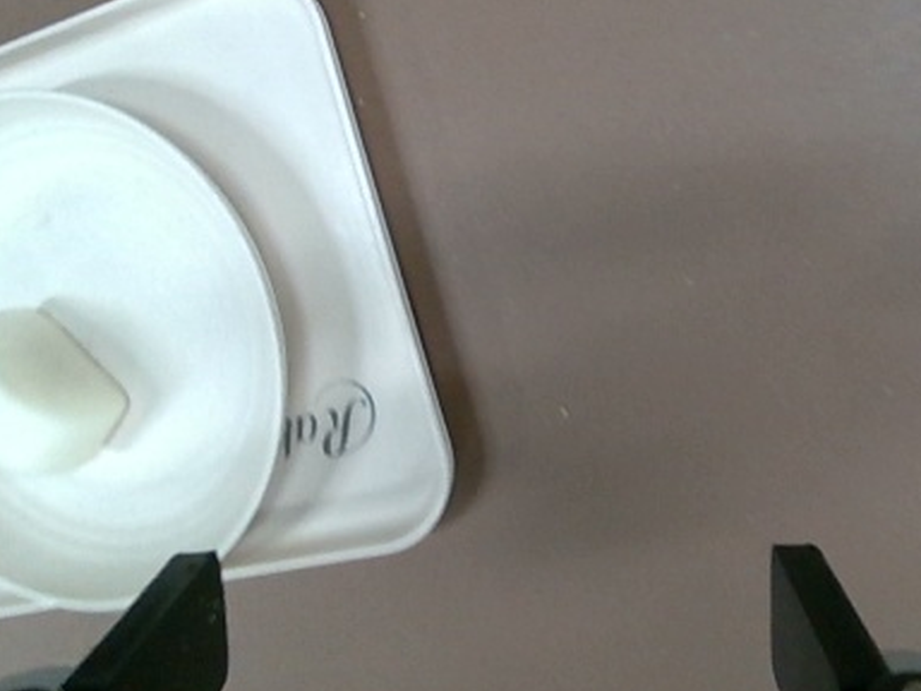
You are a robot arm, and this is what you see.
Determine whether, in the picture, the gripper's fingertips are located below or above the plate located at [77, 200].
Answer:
below
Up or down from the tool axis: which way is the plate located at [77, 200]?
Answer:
up
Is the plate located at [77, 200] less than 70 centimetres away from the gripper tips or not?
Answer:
yep
